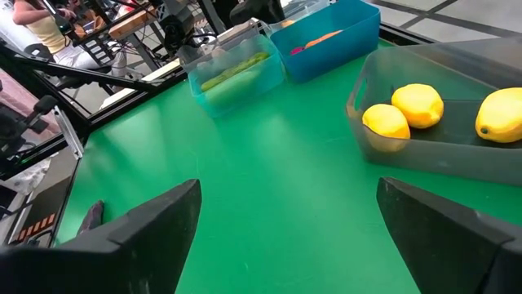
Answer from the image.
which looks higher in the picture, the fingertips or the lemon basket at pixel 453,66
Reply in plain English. The lemon basket at pixel 453,66 is higher in the picture.
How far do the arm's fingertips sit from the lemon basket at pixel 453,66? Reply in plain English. approx 35.2 centimetres
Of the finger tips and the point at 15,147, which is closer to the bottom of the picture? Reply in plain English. The finger tips are nearer the bottom of the picture than the point at 15,147.
